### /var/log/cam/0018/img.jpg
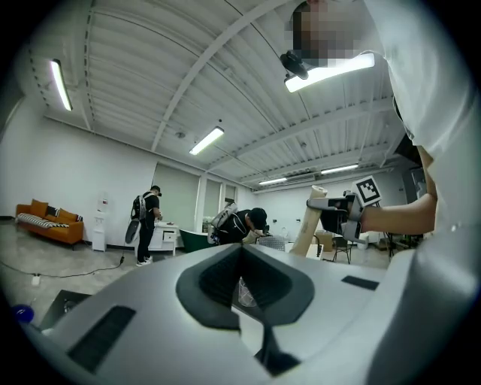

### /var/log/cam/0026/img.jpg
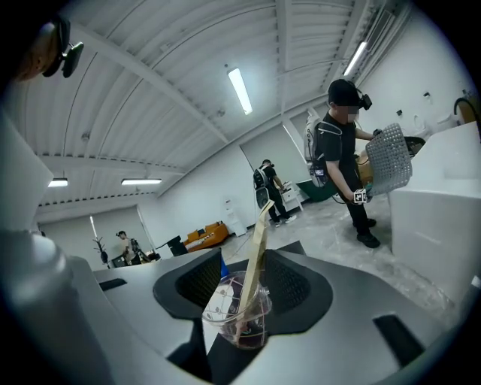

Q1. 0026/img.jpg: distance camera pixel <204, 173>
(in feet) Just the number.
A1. 12

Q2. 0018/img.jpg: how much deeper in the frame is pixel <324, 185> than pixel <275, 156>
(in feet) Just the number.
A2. 2

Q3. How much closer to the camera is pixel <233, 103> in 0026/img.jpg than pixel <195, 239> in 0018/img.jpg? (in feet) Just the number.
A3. 2

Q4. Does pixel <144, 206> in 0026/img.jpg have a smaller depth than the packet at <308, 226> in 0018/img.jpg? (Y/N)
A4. N

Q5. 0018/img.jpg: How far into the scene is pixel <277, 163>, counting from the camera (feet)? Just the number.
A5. 12

